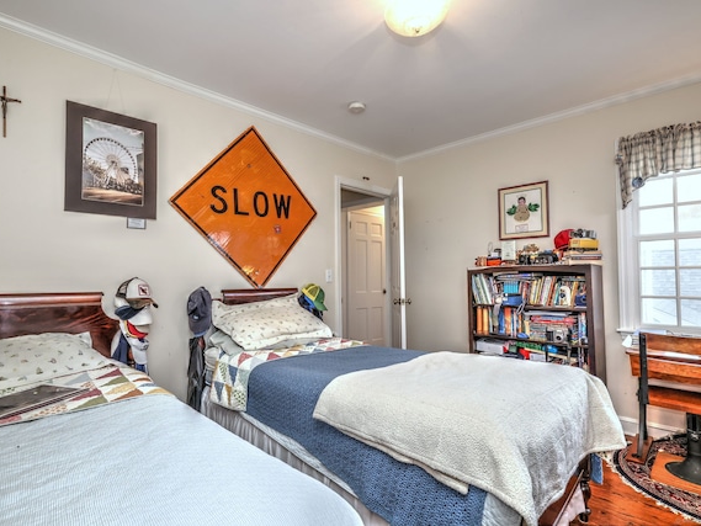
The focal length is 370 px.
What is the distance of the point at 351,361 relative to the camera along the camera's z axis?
80.4 inches

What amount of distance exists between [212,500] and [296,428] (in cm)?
102

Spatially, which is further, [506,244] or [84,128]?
[506,244]

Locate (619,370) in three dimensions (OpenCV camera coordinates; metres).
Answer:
(2.13, 0.85, 2.96)

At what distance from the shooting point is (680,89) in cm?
274

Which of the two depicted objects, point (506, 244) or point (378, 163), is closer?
point (506, 244)

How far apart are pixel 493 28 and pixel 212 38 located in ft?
5.33

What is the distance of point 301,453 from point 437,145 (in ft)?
11.1

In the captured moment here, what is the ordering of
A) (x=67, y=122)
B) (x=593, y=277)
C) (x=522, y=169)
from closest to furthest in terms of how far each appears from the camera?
(x=67, y=122), (x=593, y=277), (x=522, y=169)

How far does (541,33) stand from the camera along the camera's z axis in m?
2.16

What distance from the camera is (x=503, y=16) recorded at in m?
2.01

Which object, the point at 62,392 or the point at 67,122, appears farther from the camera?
the point at 67,122

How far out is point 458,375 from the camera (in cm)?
170

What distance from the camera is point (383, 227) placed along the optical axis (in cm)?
504

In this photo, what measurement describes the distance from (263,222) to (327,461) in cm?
204

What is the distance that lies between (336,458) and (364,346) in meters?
1.04

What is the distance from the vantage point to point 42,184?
206 cm

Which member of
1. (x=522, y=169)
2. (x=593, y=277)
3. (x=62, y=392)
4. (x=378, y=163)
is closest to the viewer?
(x=62, y=392)

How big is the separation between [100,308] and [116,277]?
0.21 metres

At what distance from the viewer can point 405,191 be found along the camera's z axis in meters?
4.39

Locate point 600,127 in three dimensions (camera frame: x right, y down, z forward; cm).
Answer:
(207, -112, 307)

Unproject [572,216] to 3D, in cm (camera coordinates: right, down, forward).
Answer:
(190, -40, 319)

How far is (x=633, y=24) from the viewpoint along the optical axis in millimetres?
2078
